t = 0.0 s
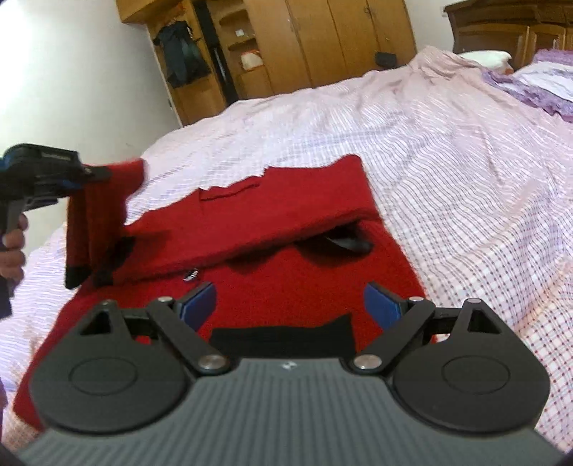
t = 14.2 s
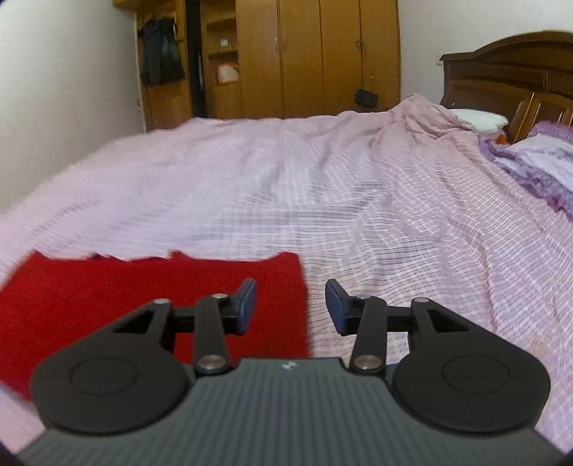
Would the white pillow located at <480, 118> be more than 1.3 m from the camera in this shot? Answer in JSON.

{"estimate": false}

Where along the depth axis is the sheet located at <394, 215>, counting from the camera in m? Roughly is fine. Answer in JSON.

{"estimate_m": 0.4}

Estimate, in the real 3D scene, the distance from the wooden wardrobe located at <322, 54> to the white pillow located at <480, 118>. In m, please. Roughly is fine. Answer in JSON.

{"estimate_m": 1.9}

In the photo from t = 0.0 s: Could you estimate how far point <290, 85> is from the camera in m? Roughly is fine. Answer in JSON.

{"estimate_m": 2.5}

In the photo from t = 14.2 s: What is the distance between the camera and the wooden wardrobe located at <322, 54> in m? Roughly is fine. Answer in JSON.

{"estimate_m": 2.1}

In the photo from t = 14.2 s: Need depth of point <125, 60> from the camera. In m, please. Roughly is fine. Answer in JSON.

{"estimate_m": 2.4}

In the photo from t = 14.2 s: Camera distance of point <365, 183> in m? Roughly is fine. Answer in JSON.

{"estimate_m": 0.4}

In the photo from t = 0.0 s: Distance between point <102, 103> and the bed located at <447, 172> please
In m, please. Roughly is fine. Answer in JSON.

{"estimate_m": 3.0}

